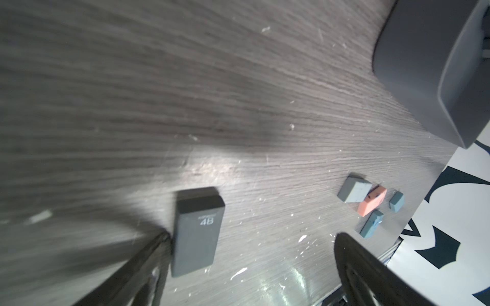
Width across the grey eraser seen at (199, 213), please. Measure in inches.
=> ~1.0 inches
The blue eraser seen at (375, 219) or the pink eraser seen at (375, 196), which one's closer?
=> The pink eraser
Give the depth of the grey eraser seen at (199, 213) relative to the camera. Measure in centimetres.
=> ~8.9 centimetres
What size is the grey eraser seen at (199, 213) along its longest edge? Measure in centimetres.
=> ~4.4 centimetres
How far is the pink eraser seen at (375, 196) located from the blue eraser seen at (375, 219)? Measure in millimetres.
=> ~75 millimetres
